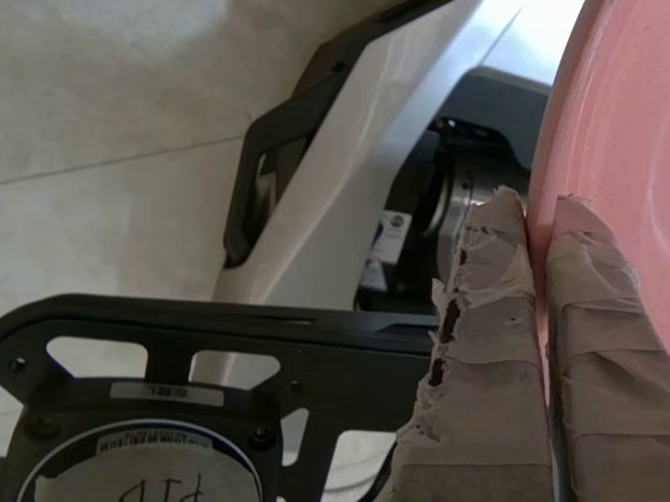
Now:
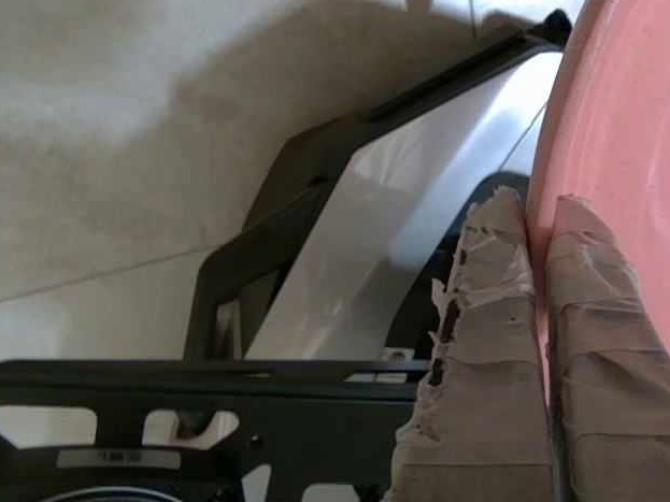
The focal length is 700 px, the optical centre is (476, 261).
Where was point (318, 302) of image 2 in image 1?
[332, 173]
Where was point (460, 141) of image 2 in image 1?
[449, 40]
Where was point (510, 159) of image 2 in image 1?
[489, 57]
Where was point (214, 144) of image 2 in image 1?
[261, 47]
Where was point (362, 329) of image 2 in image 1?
[366, 189]
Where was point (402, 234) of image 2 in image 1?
[402, 113]
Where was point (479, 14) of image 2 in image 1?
out of view
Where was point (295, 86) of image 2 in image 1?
[329, 1]
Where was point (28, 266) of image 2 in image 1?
[111, 139]
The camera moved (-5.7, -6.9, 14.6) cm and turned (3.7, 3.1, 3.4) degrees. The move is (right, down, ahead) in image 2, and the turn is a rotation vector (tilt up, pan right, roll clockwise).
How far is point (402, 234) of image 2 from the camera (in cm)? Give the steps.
Match in image 1: (402, 113)
Lens distortion: small
Without the rotation = (402, 113) rotated by (-3.7, -3.1, -3.4) degrees = (357, 164)
Disparity in y = 164 - 234 = -70 px
Pixels from centre = 164 - 261 = -97 px
Depth = (focal length × move down - pixels from centre × move ahead) / disparity = (700 × (-6.9) - (-97) × 14.6) / (-70) = (-4830 - (-1416.2)) / (-70) = -3413.8 / (-70) = 48.8 cm
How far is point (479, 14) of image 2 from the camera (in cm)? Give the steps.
Match in image 1: out of view, so can't triangulate
Estimated depth ≈ 67.7 cm
